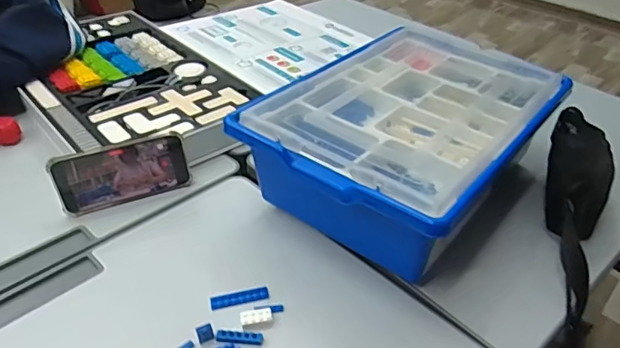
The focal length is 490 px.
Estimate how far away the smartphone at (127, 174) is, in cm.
64.7
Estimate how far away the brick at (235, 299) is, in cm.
54.9
